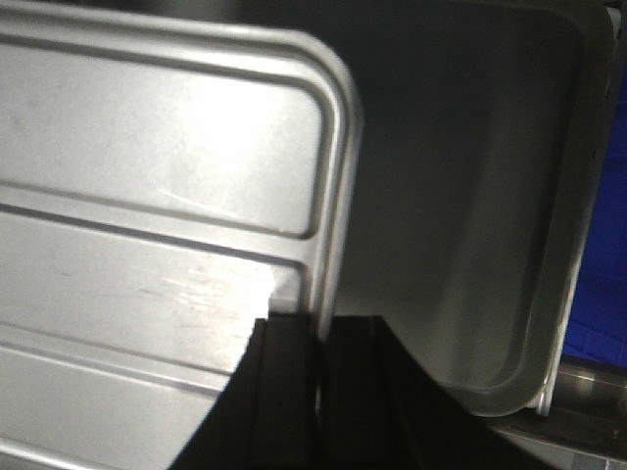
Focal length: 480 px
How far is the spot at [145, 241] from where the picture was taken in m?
0.124 m, roughly.
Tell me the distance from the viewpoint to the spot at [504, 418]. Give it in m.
0.276 m or so.
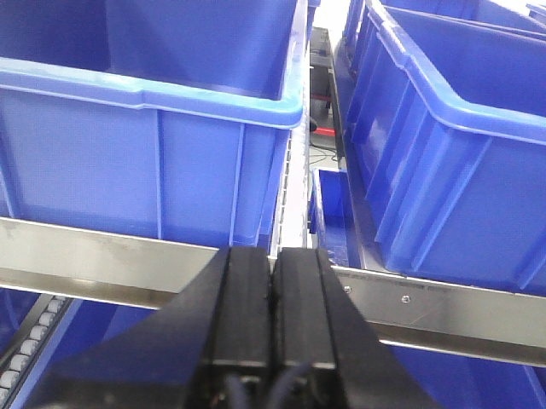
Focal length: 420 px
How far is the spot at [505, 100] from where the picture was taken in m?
0.638 m, roughly.
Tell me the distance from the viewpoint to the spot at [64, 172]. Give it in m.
0.354 m or so.
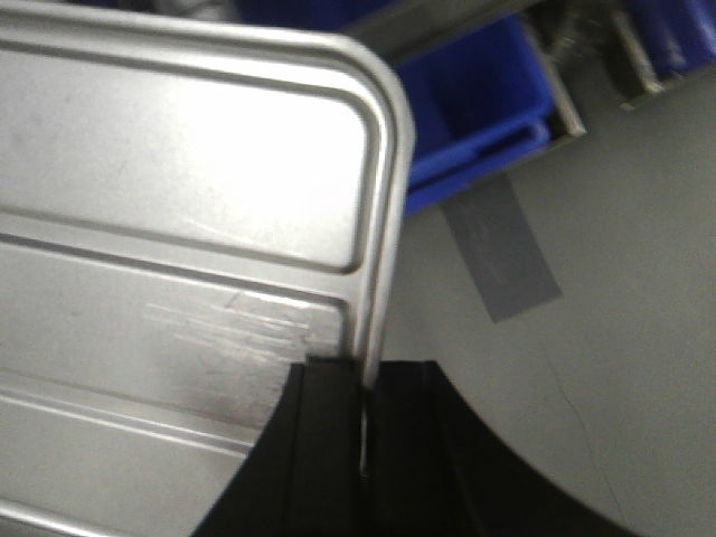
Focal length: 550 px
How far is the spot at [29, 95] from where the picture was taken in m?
0.138 m, roughly.
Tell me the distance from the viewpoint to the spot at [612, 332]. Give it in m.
0.931 m or so.
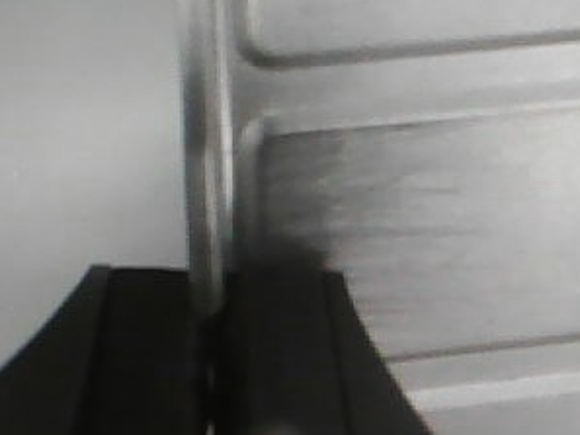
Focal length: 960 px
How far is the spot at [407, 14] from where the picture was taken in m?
0.115 m, roughly.
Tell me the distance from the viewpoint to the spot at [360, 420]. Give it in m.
0.086 m or so.
